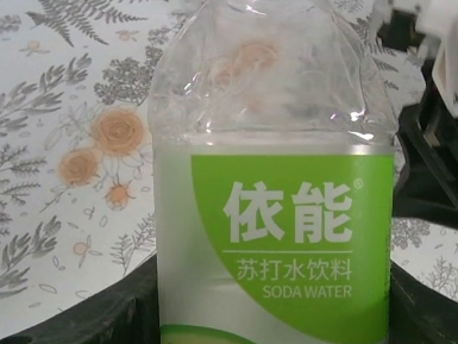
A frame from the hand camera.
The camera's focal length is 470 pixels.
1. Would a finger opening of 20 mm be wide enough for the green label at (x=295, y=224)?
no
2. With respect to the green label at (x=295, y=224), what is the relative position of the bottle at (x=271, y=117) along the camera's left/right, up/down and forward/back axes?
left by 5 mm, up by 22 mm, forward by 2 mm
